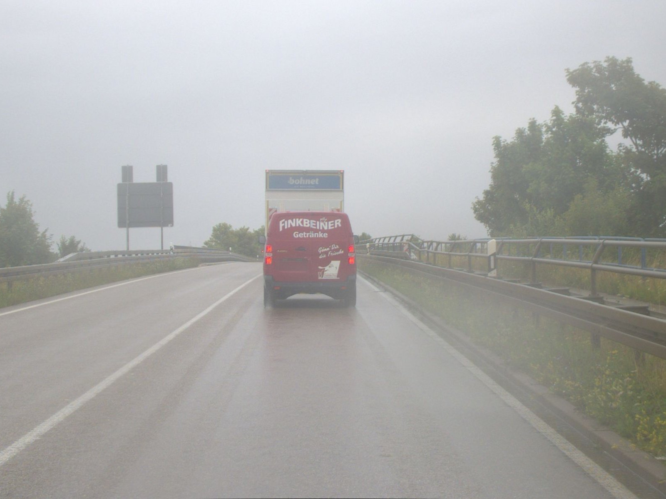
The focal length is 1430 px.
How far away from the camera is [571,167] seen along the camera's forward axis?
50.3 meters

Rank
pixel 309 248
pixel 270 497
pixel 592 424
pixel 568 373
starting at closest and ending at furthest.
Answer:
pixel 270 497
pixel 592 424
pixel 568 373
pixel 309 248

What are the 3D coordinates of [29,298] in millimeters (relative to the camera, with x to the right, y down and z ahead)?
(-6167, 994, 28920)

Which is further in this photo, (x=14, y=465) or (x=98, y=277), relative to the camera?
(x=98, y=277)

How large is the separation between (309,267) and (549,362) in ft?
43.7

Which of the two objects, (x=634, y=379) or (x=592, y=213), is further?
(x=592, y=213)

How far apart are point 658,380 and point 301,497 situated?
17.7ft

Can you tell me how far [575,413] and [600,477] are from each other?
271 cm

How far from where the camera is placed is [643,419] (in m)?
9.93

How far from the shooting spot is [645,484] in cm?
846

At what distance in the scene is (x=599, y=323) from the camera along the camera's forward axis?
44.5 ft

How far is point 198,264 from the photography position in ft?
224

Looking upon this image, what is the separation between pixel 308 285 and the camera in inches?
1072

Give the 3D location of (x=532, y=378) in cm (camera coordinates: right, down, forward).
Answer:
(191, 123, 1372)

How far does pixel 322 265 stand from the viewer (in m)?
27.3

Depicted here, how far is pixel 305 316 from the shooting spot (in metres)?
24.8

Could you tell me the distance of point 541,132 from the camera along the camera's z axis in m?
62.3

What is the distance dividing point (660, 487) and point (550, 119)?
54.7 metres

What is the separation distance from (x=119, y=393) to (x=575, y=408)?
163 inches

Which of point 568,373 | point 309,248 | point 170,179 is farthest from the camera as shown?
point 170,179

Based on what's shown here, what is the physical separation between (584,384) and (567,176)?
129 feet

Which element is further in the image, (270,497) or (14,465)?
(14,465)

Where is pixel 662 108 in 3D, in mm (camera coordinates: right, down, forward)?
(8576, -3656, 37249)
